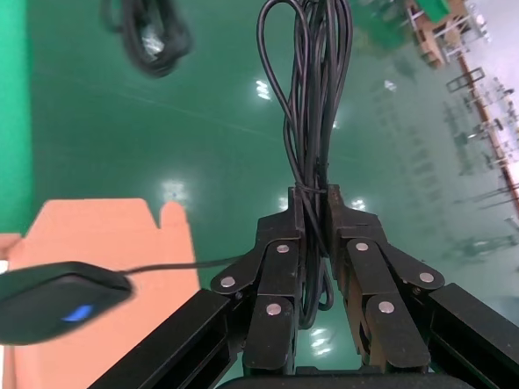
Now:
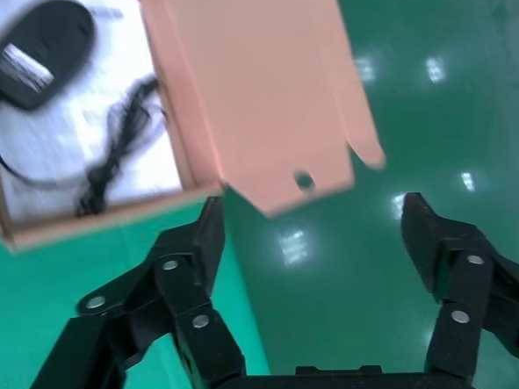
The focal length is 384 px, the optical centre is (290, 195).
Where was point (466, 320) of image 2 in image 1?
on the gripper
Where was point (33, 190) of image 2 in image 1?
out of view
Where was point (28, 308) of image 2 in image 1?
out of view
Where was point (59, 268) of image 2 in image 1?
out of view
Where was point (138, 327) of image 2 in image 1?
on the gripper
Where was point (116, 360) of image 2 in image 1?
on the gripper
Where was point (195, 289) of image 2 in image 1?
on the gripper
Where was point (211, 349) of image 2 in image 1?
on the gripper
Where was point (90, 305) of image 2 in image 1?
on the gripper
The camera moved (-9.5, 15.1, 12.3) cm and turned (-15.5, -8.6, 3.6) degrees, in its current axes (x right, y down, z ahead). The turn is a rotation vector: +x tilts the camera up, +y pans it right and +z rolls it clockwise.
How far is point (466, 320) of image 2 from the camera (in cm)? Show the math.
Same point in image 1: it moves with the camera, so can't triangulate
Depth by eye ≈ 8.7 cm
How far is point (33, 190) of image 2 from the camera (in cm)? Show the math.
Same point in image 1: out of view, so can't triangulate
Depth by eye ≈ 31.5 cm
